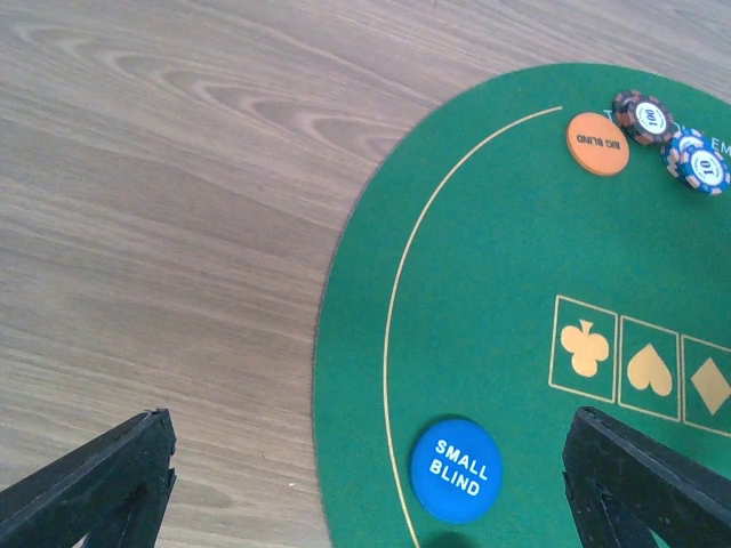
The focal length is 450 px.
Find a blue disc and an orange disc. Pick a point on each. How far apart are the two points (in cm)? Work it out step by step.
Blue disc: pixel (455, 470), depth ≈ 22.1 cm
Orange disc: pixel (597, 143), depth ≈ 31.1 cm
Offset across the image ≈ 22.4 cm
Depth offset = 31.1 − 22.1 = 9.0 cm
Distance = √(offset across the image² + depth offset²) = √(22.4² + 9.0²) = 24.1 cm
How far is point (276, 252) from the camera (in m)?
0.24
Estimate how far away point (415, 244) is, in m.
0.26
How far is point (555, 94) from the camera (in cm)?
32.0
